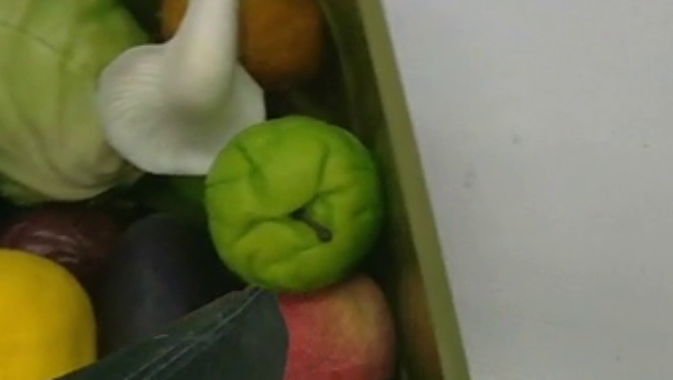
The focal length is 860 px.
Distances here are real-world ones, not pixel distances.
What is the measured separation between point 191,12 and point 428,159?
18.5cm

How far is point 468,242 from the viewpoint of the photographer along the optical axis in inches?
18.10

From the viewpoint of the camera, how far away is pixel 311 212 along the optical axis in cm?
32.1

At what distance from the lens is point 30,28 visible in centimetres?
34.5

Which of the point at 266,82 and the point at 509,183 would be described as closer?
the point at 266,82

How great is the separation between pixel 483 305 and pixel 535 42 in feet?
0.543

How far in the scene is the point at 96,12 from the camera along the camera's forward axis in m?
0.359

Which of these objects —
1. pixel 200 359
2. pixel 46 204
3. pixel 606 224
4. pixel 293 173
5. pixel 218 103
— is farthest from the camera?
pixel 606 224

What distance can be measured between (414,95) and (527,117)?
6.6 cm

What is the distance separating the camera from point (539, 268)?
1.480 feet

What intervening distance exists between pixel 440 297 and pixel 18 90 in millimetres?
176

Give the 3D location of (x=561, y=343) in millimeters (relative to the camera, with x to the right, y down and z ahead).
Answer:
(117, 80, 434)

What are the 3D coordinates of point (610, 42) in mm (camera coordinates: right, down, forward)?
(165, -90, 501)

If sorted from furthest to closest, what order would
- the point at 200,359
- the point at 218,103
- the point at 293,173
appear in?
the point at 218,103 > the point at 293,173 > the point at 200,359

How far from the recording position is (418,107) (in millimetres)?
493

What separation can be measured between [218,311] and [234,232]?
188mm

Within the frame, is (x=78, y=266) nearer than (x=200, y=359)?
No

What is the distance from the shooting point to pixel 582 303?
442mm

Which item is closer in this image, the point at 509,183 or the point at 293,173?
the point at 293,173

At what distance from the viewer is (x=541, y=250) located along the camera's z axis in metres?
0.455

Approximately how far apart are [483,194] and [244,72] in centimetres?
17.0

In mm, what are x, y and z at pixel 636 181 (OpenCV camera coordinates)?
(169, -6, 466)

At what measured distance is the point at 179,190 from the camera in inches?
16.01
